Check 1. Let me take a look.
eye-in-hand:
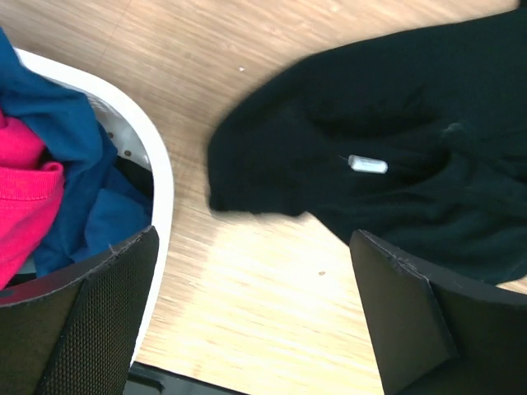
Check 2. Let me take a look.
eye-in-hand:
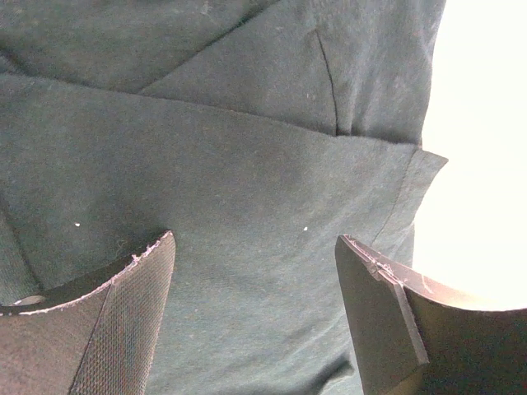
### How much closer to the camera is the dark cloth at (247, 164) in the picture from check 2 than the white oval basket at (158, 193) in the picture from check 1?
54 millimetres.

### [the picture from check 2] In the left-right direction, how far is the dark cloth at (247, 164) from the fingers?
Left 4 millimetres.

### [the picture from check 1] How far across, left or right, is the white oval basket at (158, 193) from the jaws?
Left 63 millimetres.

